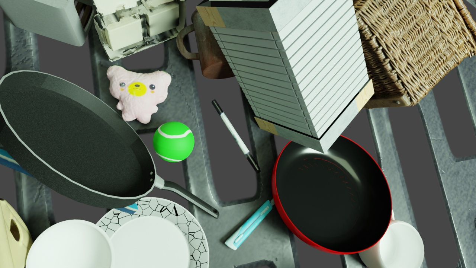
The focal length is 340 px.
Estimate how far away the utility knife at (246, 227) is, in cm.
57.6
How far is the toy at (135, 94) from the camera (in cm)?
55.7
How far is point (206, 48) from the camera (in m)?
0.541
